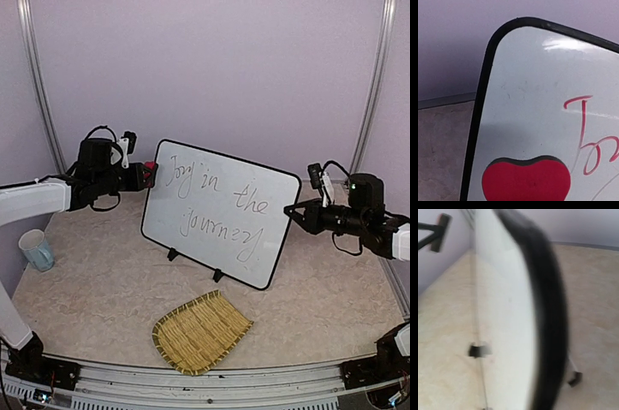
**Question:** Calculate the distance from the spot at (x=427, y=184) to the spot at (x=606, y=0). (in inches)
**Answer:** 19.5

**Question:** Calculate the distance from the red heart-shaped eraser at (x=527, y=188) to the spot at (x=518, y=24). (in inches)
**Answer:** 3.3

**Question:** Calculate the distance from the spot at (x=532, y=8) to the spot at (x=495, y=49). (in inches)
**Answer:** 11.2

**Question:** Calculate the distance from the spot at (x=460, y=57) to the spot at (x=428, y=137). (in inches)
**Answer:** 6.0

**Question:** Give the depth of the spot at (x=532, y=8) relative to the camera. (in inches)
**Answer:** 14.4

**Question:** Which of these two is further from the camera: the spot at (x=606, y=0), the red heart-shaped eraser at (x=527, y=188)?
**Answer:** spot at (x=606, y=0)

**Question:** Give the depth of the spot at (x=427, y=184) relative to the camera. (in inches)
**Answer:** 11.5

